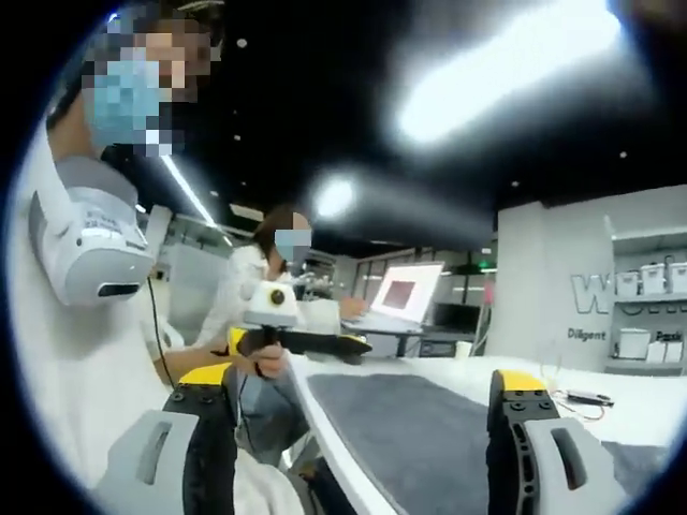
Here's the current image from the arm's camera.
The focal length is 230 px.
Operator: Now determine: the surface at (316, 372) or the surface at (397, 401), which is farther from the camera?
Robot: surface at (316, 372)
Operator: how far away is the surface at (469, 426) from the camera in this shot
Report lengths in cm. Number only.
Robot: 24.9
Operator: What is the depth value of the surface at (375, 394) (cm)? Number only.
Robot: 36.7
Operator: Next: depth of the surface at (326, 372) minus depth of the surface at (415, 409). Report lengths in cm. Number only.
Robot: 13.7
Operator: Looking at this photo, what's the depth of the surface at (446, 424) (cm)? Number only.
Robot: 26.4
